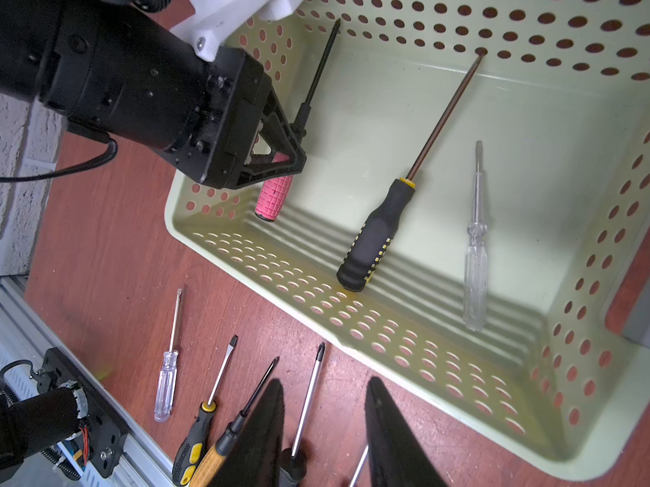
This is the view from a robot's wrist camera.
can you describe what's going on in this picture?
a robot workspace is seen from above, with a plastic basket holding three screwdrivers and more screwdrivers lying outside it. a black robot arm with a gripper reaches in from the upper left, over the screwdriver at the basket's left side. two dark gripper fingers also poke up from the bottom edge.
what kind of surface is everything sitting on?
a reddish-brown wood-look tabletop
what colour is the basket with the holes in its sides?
pale green
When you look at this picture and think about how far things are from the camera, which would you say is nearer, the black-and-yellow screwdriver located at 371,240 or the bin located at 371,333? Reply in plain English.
Looks like the bin.
